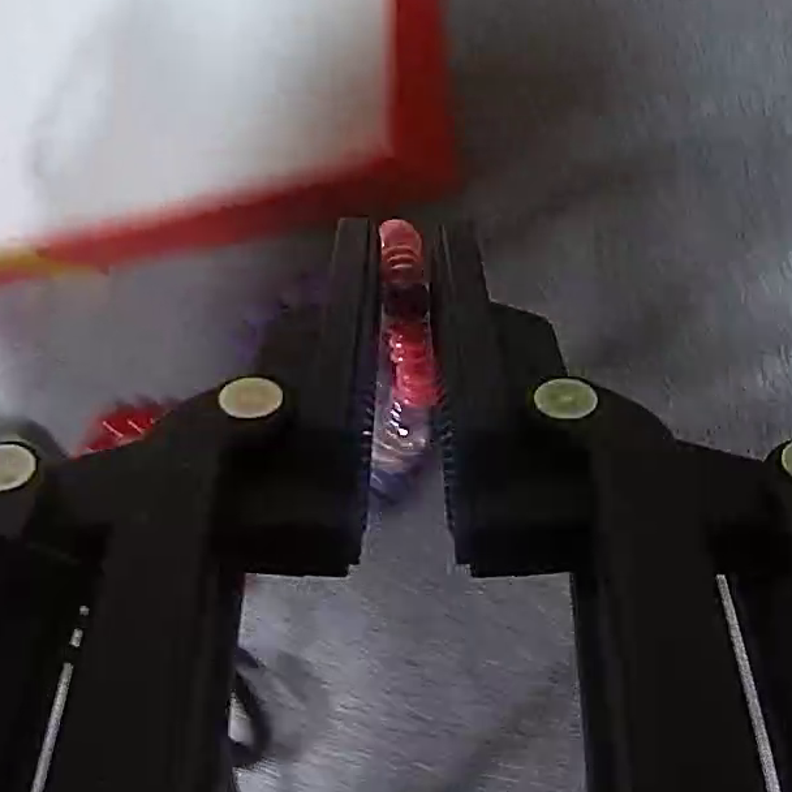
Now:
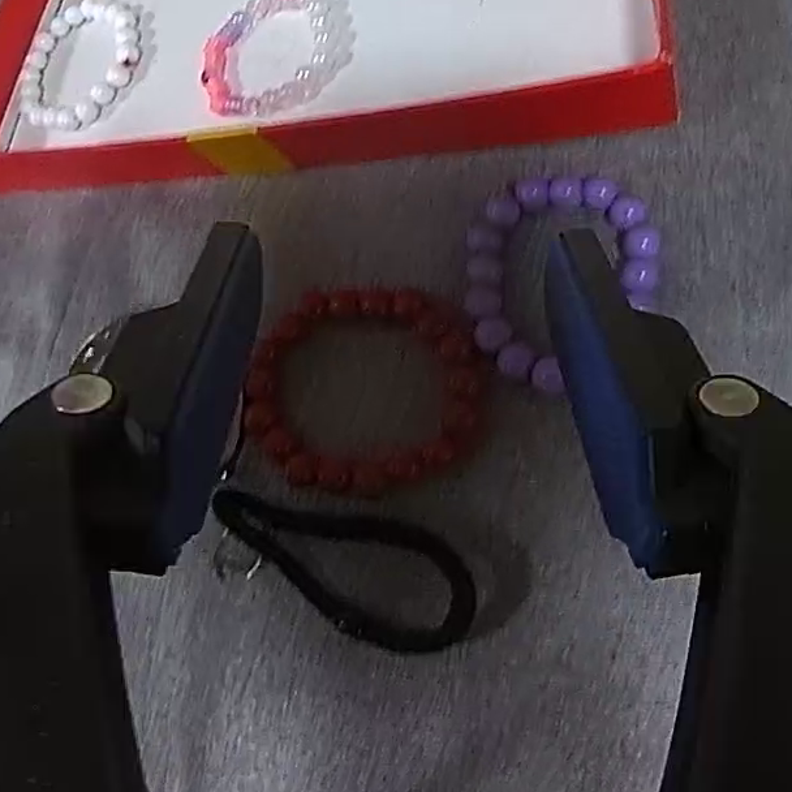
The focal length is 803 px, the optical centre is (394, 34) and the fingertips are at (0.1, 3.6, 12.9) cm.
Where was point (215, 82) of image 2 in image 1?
[40, 170]
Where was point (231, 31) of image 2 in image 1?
[50, 110]
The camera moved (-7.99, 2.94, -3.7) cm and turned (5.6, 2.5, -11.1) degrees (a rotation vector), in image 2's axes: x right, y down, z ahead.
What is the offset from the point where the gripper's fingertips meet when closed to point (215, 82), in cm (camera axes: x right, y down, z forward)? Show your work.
Match in image 1: (40, 170)
Lens distortion: too large to triangulate
Estimated depth ≈ 27.4 cm
Right of the camera = (x - centre x) · depth / focal length = (215 - 394) · 27.4 / 803 = -6.1 cm
Down from the camera = (y - centre y) · depth / focal length = (82 - 34) · 27.4 / 803 = 1.6 cm
Offset = (right, down, depth) - fingertips = (-6.1, 1.6, 27.4) - (0.1, 3.6, 12.9) = (-6.2, -2.0, 14.5) cm
Between the fingers? no
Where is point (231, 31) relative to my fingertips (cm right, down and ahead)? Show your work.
Match in image 1: (50, 110)
Lens distortion: too large to triangulate
Estimated depth ≈ 28.9 cm
Right of the camera = (x - centre x) · depth / focal length = (231 - 394) · 28.9 / 803 = -5.9 cm
Down from the camera = (y - centre y) · depth / focal length = (31 - 34) · 28.9 / 803 = -0.1 cm
Offset = (right, down, depth) - fingertips = (-5.9, -0.1, 28.9) - (0.1, 3.6, 12.9) = (-6.0, -3.7, 16.0) cm
Between the fingers? no
